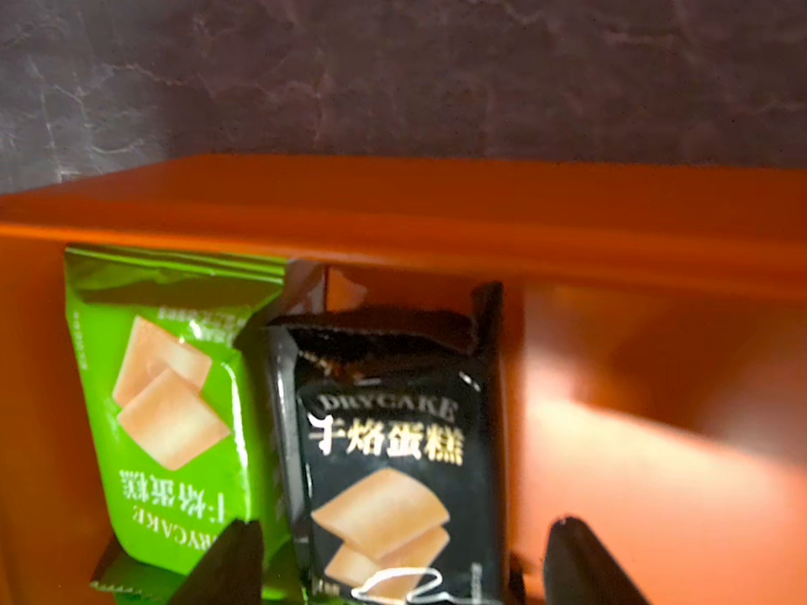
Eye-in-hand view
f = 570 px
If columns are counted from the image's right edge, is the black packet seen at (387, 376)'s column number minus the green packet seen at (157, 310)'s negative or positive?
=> negative
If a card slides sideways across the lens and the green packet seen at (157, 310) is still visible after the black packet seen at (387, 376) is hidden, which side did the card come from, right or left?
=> right
